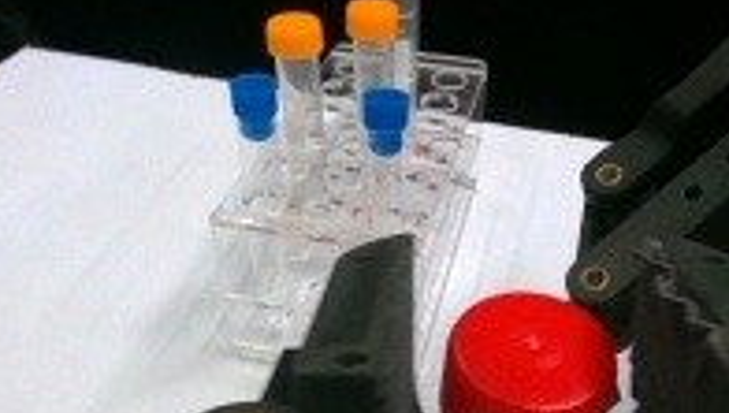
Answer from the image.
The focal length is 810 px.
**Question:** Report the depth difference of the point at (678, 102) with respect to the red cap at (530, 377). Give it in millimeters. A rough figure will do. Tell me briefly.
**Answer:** About 58 mm further away.

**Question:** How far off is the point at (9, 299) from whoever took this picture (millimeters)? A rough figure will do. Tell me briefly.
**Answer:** About 376 mm from the camera.

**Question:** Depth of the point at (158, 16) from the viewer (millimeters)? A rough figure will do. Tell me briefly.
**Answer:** About 1221 mm from the camera.

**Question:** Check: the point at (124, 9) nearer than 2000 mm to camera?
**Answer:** yes

